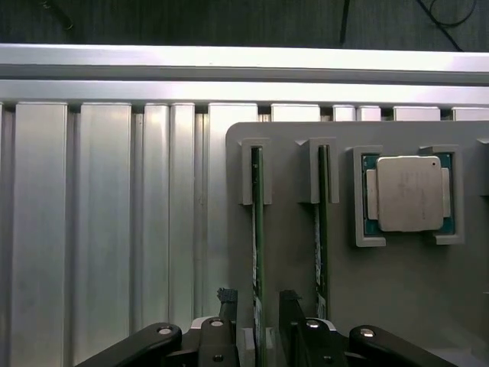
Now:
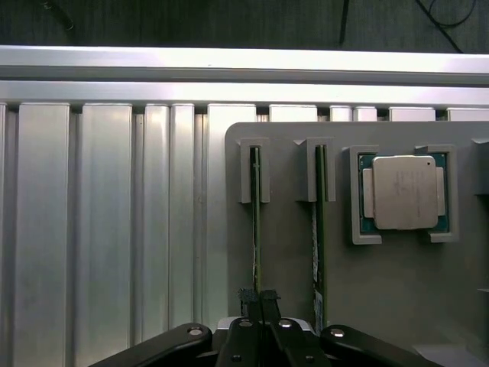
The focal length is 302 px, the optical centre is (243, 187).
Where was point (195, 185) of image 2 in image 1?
[196, 186]
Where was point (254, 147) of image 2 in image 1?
[255, 148]
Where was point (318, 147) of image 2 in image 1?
[321, 147]
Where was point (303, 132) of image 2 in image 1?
[306, 132]
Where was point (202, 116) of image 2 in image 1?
[203, 116]
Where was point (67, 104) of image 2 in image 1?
[65, 103]
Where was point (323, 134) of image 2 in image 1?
[326, 135]
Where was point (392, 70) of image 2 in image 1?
[396, 69]
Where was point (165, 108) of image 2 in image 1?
[165, 107]
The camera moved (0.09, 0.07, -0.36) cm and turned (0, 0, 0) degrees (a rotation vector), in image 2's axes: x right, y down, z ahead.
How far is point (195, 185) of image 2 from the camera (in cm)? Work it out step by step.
Match in image 1: (196, 186)
Lens distortion: small
Corrected for the turn = (196, 186) rotated by (0, 0, 0) degrees = (196, 186)
Disparity in x = 196 - 195 = 1 px, too small to triangulate
Depth by eye: about 19.4 cm
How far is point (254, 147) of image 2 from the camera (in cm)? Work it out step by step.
Match in image 1: (255, 148)
Lens distortion: small
Corrected for the turn = (255, 148) rotated by (0, 0, 0) degrees = (255, 148)
Disparity in x = 255 - 254 = 1 px, too small to triangulate
Depth by eye: about 16.4 cm
